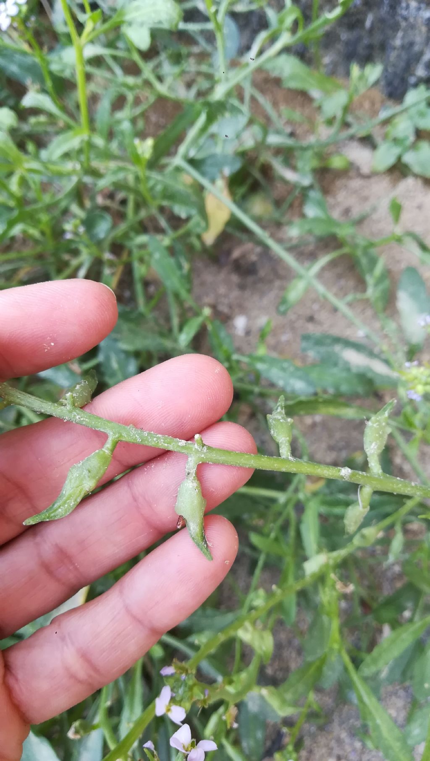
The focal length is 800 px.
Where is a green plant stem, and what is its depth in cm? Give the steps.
Location: (279, 251)
Opposite edges: (178, 160), (380, 342)
Apparent size = √((380 - 178)² + (342 - 160)²) = 272 px
Physical size ≈ 9.5 cm
Depth = focal length × physical size / apparent size = 800 × 9.5 / 272 = 27.9 cm
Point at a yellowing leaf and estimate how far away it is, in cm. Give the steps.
Location: (216, 212)
Opposite edges: (210, 245), (223, 177)
Apparent size = √((223 - 210)² + (245 - 177)²) = 69 px
Physical size ≈ 2.8 cm
Depth = focal length × physical size / apparent size = 800 × 2.8 / 69 = 32.5 cm
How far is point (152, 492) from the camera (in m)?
0.238
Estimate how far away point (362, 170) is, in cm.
34.3
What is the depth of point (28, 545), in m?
0.245
